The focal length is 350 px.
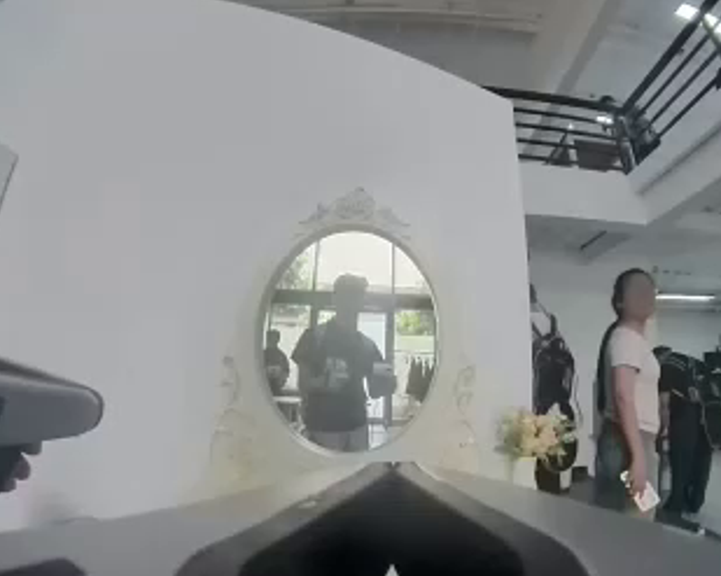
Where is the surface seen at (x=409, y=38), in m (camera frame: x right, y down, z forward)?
(0.621, -3.536, 4.336)

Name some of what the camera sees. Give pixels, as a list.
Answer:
- mirror (351, 341)

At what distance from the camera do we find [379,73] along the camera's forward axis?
104.2cm

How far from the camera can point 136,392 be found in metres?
0.80

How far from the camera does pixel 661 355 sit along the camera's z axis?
253.4 cm

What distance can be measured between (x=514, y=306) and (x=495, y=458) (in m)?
0.39

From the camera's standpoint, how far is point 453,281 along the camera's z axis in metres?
0.86

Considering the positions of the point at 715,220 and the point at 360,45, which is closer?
the point at 360,45

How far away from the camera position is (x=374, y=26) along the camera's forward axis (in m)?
4.30

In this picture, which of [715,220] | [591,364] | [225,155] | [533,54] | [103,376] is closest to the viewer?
[103,376]

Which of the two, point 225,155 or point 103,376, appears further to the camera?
point 225,155

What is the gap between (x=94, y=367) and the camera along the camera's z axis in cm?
79.9

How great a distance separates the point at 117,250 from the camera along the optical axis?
87.6cm

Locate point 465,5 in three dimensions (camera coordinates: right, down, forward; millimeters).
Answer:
(1318, -3809, 3842)

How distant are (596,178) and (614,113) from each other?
964mm

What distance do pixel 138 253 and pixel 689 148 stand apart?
10.084 ft

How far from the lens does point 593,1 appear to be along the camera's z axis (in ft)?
8.84

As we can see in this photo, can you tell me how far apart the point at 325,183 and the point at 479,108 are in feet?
1.82
